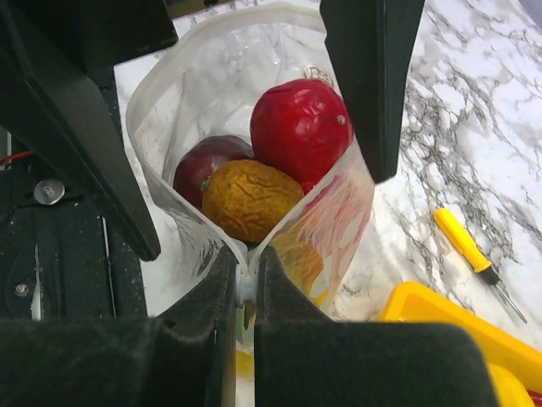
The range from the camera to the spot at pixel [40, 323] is 3.4 cm.
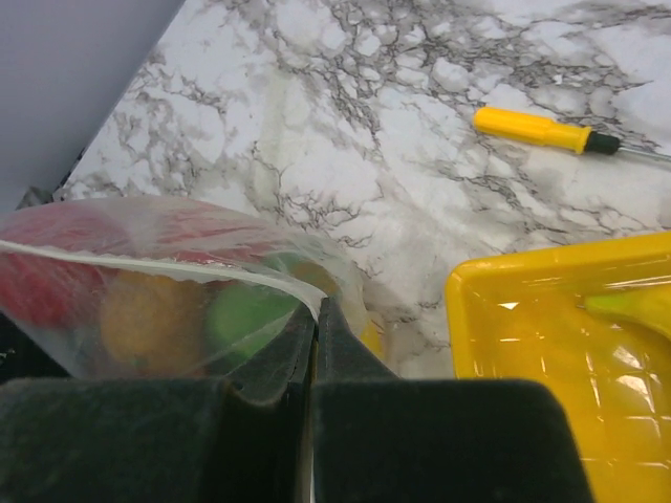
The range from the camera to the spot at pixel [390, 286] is 33.2 cm.
